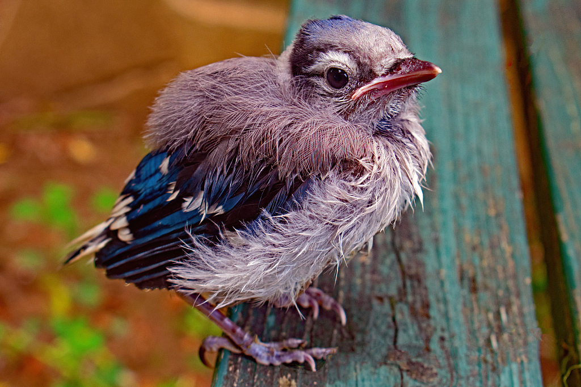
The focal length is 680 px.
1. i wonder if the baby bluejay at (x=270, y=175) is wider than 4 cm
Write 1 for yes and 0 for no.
1
